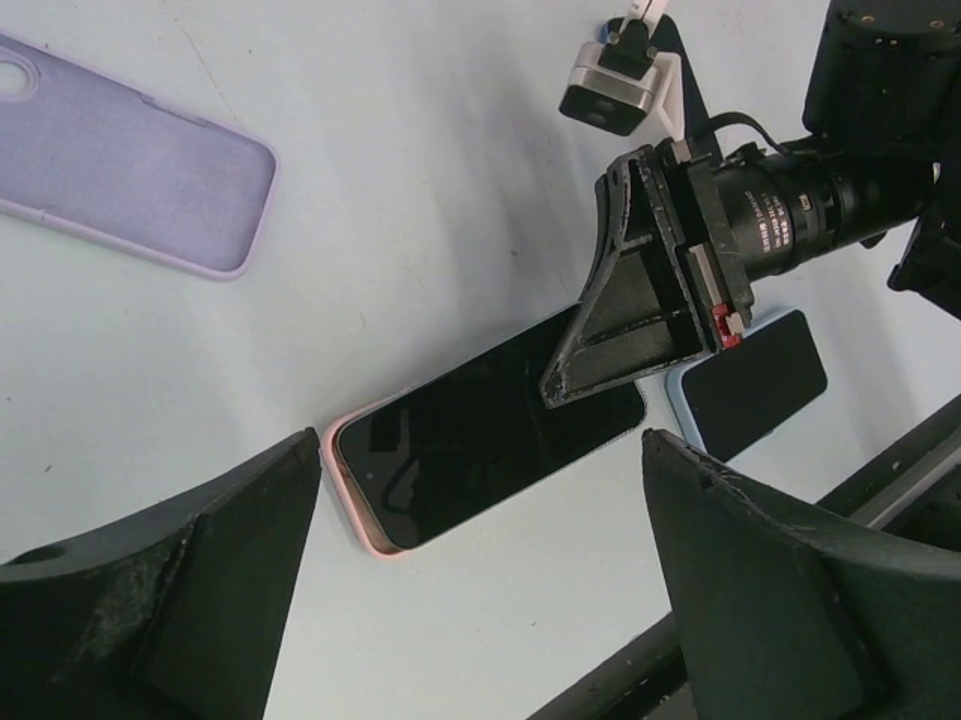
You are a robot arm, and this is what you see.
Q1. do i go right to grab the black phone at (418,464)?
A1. no

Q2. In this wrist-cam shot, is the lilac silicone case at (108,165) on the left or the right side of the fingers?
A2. left

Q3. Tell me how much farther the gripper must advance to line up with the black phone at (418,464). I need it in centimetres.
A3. 7.2 cm

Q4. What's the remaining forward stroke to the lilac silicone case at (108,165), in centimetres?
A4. 15.6 cm

